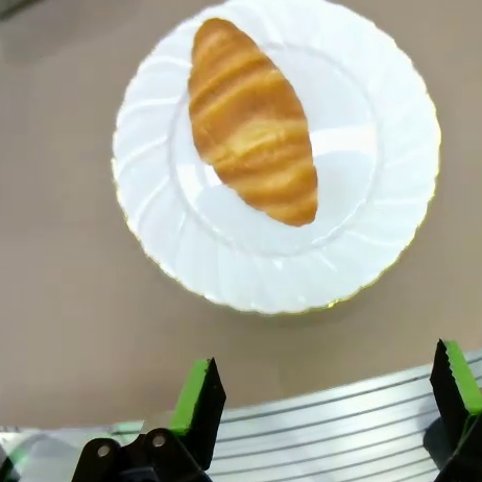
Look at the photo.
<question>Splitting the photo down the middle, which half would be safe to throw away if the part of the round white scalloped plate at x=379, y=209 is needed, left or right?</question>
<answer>Left.</answer>
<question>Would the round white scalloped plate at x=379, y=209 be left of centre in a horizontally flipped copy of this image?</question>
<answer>Yes.</answer>
